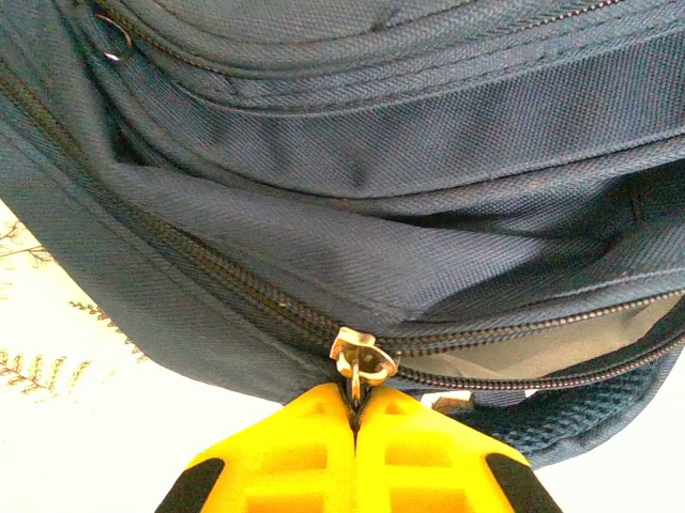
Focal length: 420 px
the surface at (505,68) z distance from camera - 3 in.
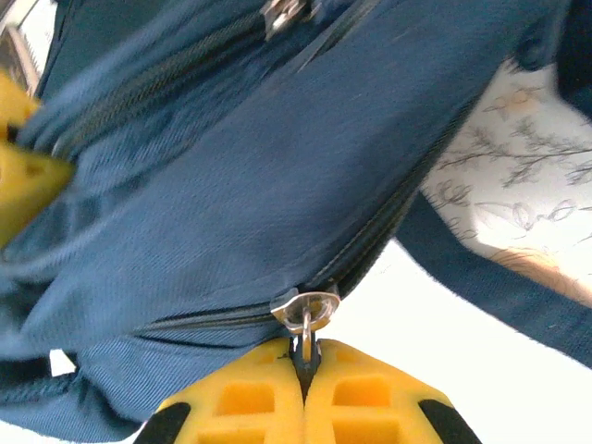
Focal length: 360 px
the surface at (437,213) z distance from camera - 7 in.
